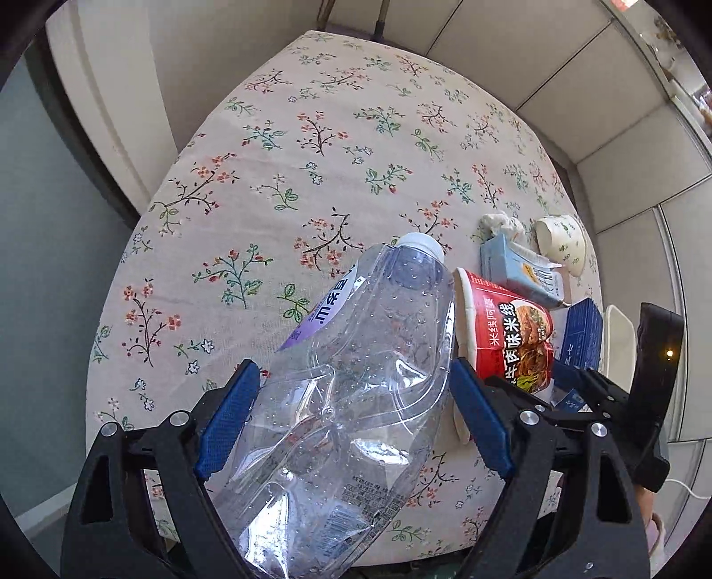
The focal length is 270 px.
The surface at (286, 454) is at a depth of 0.089 meters.
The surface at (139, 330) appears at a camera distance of 0.148 meters.
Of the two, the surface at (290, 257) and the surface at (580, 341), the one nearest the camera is the surface at (290, 257).
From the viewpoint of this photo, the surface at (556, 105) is 0.634 meters away.
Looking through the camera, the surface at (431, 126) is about 0.268 meters away.
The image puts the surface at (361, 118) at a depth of 0.245 meters.
